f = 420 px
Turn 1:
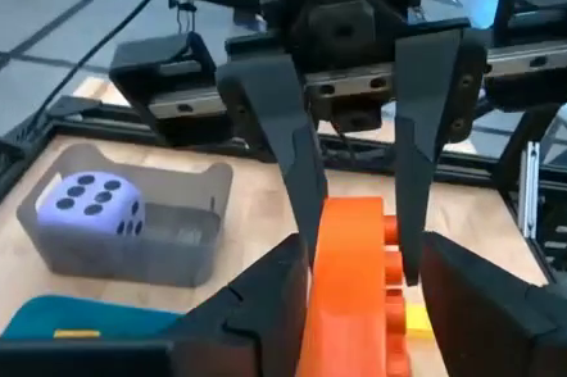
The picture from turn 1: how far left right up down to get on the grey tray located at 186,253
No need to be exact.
15 cm to the left, 16 cm down.
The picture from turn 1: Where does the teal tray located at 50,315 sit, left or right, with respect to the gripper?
Left.
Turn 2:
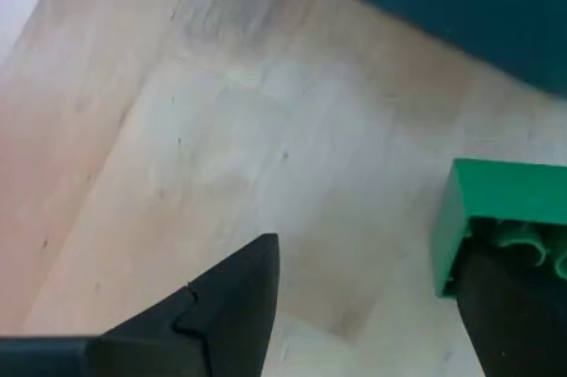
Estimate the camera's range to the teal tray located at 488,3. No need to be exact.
9 cm.
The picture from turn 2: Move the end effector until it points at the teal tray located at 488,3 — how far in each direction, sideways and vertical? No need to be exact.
3 cm to the right, 6 cm up.
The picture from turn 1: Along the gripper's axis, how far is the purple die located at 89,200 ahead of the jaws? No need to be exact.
29 cm.
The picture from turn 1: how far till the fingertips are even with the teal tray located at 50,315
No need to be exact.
20 cm.
